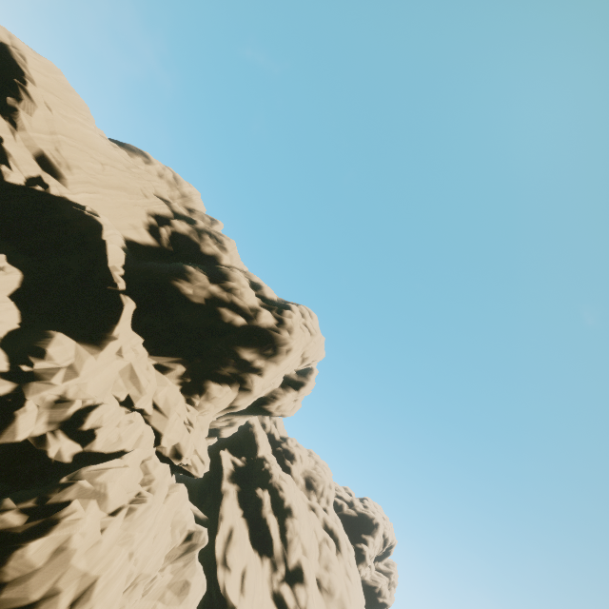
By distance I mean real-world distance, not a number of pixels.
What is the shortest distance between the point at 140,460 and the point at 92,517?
9.61 feet

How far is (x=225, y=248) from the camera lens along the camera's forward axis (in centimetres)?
3303

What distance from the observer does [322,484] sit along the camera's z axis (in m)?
47.8

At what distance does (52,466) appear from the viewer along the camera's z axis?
1202 cm

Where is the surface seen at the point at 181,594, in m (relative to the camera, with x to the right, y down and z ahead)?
(-7.51, 17.66, 18.56)

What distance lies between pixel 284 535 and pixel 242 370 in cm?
2189

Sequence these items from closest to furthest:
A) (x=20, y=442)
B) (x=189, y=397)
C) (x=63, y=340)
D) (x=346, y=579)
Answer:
(x=20, y=442), (x=63, y=340), (x=189, y=397), (x=346, y=579)

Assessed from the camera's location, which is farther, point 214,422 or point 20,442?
point 214,422

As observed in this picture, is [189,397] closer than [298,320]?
Yes

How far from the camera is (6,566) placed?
965 centimetres

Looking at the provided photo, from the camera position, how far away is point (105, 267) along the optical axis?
19125 mm

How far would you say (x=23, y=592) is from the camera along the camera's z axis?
1020cm

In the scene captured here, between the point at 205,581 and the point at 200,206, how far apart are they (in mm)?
37622

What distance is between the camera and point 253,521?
107 feet

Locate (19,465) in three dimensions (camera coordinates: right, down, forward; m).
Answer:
(-11.19, 6.33, 11.95)

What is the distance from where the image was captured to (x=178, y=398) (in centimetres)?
1950

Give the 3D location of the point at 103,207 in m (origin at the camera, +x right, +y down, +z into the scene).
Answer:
(-15.55, -7.46, 23.53)

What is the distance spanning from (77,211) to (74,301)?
20.5 feet

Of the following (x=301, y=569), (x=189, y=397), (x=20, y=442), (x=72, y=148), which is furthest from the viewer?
(x=301, y=569)

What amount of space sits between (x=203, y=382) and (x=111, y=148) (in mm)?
24021

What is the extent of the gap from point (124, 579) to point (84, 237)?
1829 centimetres

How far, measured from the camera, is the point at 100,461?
13.4 metres

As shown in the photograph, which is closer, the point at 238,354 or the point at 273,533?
the point at 238,354
